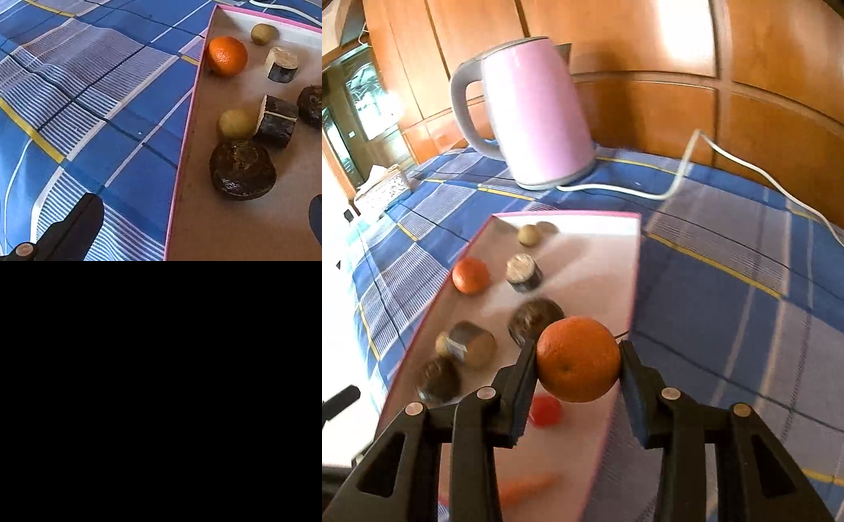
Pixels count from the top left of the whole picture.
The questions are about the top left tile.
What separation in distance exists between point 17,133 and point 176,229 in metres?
0.152

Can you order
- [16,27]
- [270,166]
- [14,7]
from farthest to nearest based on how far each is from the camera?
[14,7]
[16,27]
[270,166]

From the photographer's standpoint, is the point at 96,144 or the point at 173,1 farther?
the point at 173,1

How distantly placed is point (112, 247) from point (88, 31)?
0.810 feet

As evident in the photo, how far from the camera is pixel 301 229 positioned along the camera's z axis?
0.145 metres

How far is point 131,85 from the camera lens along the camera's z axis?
9.01 inches

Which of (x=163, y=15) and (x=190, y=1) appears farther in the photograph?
(x=190, y=1)

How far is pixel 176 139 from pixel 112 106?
6.3 cm

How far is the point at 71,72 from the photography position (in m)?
0.238

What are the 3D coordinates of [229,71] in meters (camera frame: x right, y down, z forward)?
(0.060, -0.052, 0.220)

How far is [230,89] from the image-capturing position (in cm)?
22.4

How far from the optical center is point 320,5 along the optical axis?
0.374 m

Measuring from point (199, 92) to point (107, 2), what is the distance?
236mm

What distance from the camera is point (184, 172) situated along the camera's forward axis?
16.6 centimetres

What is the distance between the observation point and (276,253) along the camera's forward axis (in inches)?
5.39

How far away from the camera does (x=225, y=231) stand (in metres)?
0.148

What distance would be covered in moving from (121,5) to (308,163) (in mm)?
313

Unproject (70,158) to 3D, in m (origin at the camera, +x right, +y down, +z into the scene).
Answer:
(-0.068, 0.021, 0.182)

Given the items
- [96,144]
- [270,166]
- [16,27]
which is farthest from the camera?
[16,27]

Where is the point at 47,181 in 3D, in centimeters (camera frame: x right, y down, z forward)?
(-8.5, 3.7, 17.5)

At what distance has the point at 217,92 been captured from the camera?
0.221m

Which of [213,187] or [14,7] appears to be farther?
[14,7]

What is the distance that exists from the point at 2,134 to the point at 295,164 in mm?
247
